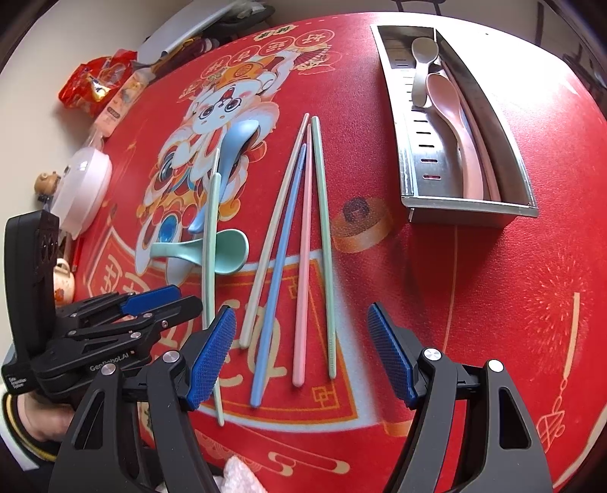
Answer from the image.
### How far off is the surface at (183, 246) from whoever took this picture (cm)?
Somewhere near 19.9 cm.

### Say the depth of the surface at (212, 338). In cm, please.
Depth: 9.0 cm.

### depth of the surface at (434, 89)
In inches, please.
About 6.1 in from the camera.

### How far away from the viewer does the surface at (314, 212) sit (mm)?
Close to 181 mm.

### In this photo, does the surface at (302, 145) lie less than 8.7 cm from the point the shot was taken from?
No

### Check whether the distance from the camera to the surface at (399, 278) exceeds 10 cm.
Yes

